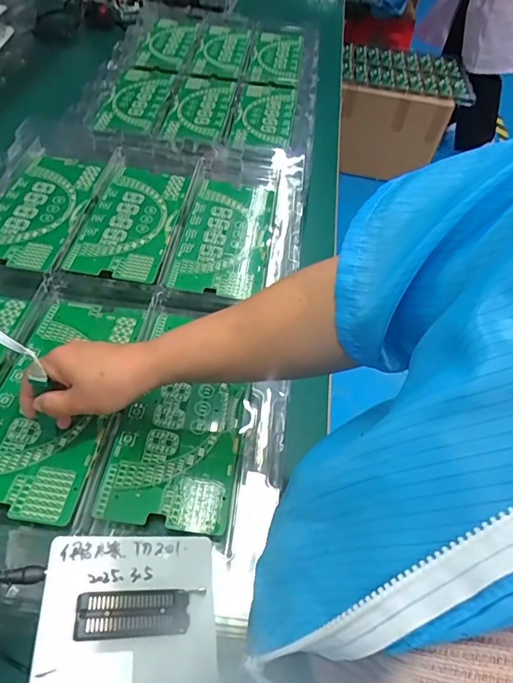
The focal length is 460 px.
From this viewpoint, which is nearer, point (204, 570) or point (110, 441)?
point (204, 570)

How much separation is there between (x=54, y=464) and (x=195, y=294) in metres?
0.24

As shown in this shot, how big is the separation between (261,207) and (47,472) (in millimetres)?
445

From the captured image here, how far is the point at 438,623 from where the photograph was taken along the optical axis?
16.7cm

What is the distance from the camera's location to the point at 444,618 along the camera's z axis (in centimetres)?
16.6

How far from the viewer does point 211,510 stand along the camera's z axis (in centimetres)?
40.3

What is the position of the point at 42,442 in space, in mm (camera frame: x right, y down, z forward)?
(-198, 94, 429)

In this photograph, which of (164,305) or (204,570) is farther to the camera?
(164,305)

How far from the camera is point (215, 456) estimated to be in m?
0.44

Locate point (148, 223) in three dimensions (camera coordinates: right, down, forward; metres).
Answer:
(-0.145, -0.159, 0.622)

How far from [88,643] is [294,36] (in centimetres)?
116.7

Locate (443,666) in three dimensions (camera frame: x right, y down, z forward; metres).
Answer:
(0.067, 0.116, 0.166)

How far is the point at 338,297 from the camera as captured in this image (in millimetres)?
330

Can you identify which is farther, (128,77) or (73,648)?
(128,77)

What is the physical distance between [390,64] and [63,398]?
187.0 cm

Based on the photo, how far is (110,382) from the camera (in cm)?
37.2

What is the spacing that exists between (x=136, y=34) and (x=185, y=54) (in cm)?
13.9

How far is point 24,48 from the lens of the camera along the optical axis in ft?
3.35

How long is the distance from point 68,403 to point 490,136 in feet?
7.72

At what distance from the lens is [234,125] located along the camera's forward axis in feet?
2.82

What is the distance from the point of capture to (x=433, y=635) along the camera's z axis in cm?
16.8

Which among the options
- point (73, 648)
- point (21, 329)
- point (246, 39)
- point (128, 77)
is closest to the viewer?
point (73, 648)

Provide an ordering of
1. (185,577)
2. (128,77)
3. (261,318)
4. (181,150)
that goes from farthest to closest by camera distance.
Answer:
(128,77)
(181,150)
(261,318)
(185,577)
